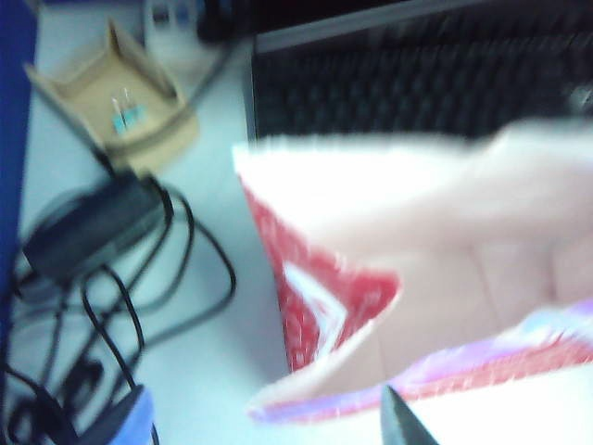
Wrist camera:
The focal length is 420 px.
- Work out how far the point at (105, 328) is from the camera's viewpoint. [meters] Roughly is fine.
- Somewhere near 0.36 m.
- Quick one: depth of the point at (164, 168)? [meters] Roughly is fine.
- 0.41 m or so.
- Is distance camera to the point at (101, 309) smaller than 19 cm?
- no
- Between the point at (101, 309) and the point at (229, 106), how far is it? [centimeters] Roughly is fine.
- The distance is about 23 cm.
